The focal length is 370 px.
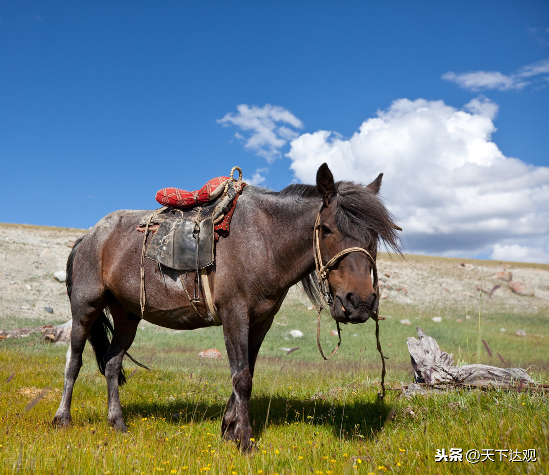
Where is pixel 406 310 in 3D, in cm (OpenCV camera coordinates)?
(880, 483, 2488)

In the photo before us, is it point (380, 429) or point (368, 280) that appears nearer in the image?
point (368, 280)

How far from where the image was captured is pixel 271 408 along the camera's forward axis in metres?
5.48

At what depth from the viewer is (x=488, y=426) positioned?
11.0ft

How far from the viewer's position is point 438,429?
3.67m

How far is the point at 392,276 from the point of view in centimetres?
3153

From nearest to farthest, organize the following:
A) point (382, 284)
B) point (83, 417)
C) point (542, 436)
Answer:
1. point (542, 436)
2. point (83, 417)
3. point (382, 284)

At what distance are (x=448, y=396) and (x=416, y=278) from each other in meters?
29.2

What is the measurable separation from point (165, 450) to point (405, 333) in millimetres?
15272

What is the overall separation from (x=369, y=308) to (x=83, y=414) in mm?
4476

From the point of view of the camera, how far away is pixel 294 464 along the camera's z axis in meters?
3.31

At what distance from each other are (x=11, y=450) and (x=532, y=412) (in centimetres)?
487

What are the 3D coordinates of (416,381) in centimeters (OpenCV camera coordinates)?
(227, 231, 599)

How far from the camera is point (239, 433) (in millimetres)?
3936

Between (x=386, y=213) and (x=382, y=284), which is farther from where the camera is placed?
(x=382, y=284)

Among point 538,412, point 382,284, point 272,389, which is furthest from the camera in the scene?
point 382,284

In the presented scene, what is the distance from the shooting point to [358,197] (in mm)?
3801

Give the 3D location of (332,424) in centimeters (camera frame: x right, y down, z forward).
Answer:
(75, 239, 480)

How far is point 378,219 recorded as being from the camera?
148 inches

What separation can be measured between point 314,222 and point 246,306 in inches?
45.6

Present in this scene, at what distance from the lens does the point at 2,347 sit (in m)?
11.1

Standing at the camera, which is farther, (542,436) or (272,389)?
(272,389)

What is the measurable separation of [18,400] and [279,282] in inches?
194
